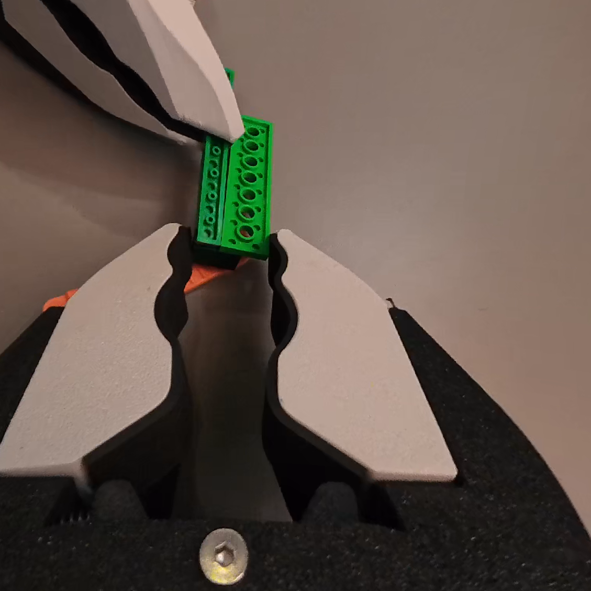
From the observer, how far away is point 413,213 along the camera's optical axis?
0.17 m

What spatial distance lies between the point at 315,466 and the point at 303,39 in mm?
180

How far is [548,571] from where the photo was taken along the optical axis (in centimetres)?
6.0

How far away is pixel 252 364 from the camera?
5.67 inches

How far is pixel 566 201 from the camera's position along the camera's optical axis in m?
0.20

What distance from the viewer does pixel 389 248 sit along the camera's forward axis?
169 mm

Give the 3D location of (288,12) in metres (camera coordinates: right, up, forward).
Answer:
(-0.005, 0.129, 0.184)

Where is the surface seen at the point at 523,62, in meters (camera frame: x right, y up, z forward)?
(0.103, 0.111, 0.211)

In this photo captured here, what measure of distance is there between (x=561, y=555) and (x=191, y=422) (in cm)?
9.8

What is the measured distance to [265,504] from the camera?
5.33 inches

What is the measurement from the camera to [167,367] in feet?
0.25

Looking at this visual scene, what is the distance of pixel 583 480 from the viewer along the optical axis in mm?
166

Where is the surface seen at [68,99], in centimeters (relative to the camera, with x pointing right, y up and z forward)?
(-9.0, 7.7, 14.7)

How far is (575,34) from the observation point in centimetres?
22.4
